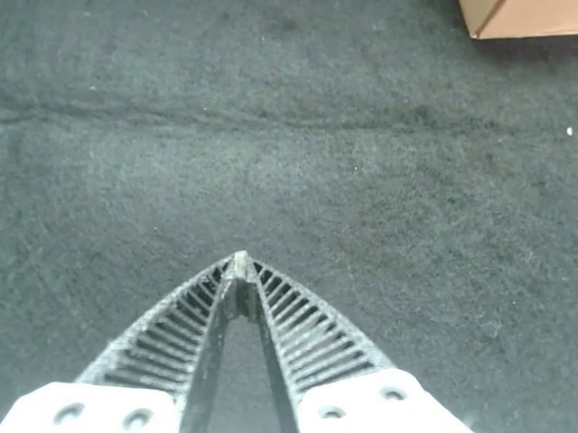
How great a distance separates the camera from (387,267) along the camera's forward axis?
0.168 meters

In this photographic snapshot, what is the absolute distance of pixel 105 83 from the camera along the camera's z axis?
18.1cm

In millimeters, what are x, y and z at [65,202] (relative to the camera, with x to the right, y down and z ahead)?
(-85, -3, 163)

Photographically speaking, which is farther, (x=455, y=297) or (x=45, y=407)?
(x=455, y=297)

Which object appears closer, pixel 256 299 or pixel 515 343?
pixel 256 299

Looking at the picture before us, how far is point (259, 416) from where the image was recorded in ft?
0.485

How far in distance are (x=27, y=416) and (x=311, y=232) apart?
0.117 m

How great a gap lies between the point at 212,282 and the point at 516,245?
135 mm

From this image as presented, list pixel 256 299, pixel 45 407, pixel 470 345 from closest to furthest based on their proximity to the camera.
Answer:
pixel 45 407, pixel 256 299, pixel 470 345

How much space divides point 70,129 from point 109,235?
50 millimetres

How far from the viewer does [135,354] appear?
86 millimetres

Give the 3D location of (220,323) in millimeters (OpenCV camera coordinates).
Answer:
(-16, 30, 108)

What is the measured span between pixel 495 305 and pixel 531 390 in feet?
0.114

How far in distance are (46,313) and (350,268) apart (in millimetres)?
116

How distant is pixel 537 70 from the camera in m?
0.206

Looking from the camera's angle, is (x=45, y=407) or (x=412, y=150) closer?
(x=45, y=407)

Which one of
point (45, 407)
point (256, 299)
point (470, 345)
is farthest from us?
point (470, 345)

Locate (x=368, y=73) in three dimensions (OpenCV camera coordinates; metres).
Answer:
(0.042, -0.066, 0.196)

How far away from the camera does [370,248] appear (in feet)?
0.556

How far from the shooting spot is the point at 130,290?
0.156 meters

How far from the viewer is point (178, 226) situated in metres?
0.165

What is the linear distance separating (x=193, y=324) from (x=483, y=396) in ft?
0.409

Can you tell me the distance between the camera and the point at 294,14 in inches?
7.92
